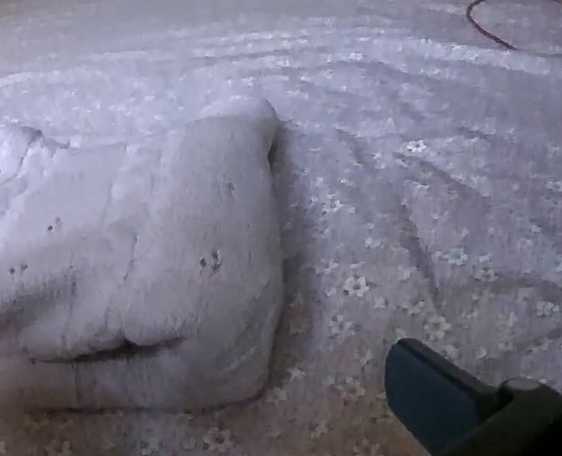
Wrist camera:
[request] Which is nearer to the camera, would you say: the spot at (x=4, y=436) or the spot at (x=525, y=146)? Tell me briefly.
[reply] The spot at (x=4, y=436), by the look of it.
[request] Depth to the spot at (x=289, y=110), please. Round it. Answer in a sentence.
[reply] It's roughly 0.48 m from the lens.
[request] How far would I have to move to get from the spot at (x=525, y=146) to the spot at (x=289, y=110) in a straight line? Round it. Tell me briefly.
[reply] Just about 0.18 m.
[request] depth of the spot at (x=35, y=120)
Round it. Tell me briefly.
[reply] 0.52 m or so.
